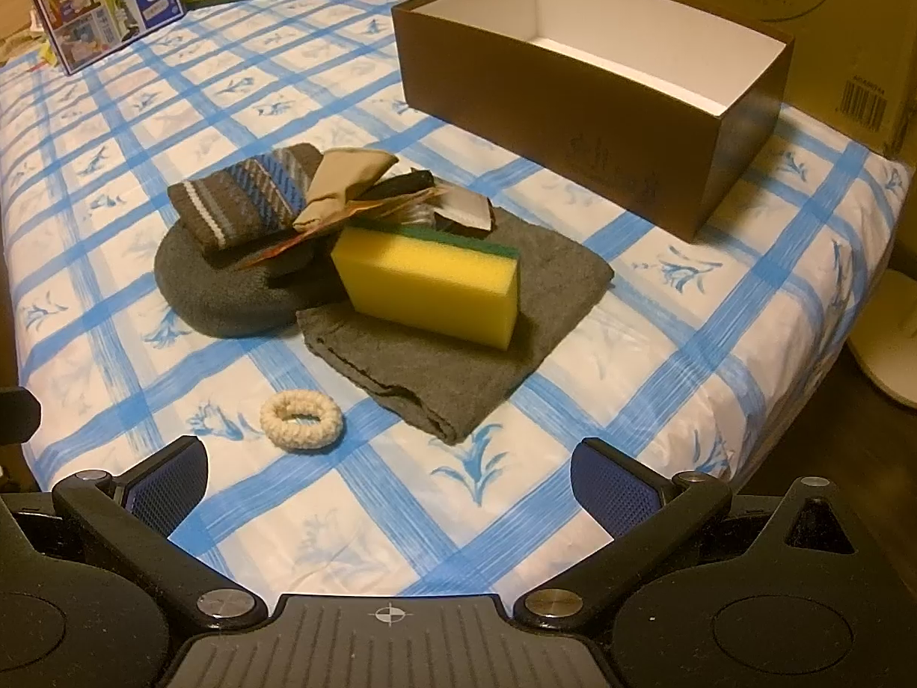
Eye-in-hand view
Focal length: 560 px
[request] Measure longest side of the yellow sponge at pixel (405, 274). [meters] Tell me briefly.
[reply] Roughly 0.12 meters at its longest.
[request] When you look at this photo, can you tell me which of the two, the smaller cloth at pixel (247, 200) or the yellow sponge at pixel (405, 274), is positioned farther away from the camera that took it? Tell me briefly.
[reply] The smaller cloth, I'd say.
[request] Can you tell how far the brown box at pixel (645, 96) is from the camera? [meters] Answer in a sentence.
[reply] I'd say 0.35 meters.
